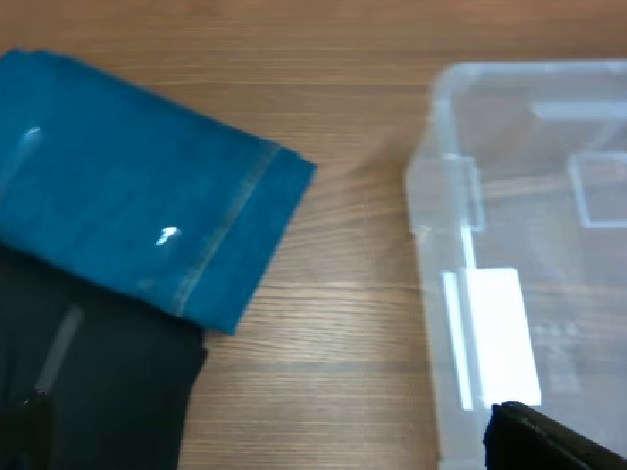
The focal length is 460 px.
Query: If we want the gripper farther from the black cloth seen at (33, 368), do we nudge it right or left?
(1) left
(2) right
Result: (2) right
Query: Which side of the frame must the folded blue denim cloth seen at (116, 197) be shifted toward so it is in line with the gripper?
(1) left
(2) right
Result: (2) right
